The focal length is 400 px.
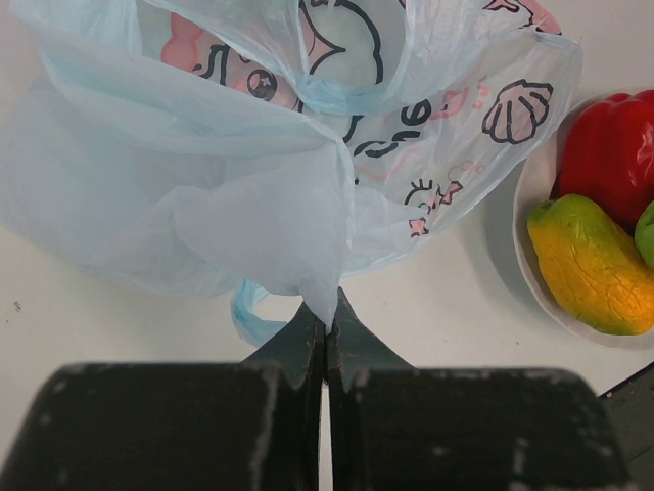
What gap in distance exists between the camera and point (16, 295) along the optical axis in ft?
1.021

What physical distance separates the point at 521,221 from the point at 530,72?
106 mm

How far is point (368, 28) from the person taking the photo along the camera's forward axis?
0.296 m

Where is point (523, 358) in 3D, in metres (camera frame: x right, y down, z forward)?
(0.170, 0.102, 0.345)

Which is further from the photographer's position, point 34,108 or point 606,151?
point 34,108

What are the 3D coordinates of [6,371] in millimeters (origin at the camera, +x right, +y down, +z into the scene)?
(-257, 104, 311)

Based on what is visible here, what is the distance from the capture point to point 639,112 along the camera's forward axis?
0.259 meters

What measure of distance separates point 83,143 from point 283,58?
163mm

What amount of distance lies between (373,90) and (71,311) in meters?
0.295

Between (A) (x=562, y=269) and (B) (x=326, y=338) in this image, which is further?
(A) (x=562, y=269)

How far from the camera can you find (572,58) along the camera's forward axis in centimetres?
25.8

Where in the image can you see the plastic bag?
[205, 184]

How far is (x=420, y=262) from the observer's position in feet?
1.102

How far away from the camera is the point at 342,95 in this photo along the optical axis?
30.3cm

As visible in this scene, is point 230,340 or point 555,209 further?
point 230,340

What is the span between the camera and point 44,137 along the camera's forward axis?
301mm

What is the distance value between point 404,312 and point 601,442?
12.30 inches

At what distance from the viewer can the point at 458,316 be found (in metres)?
0.340
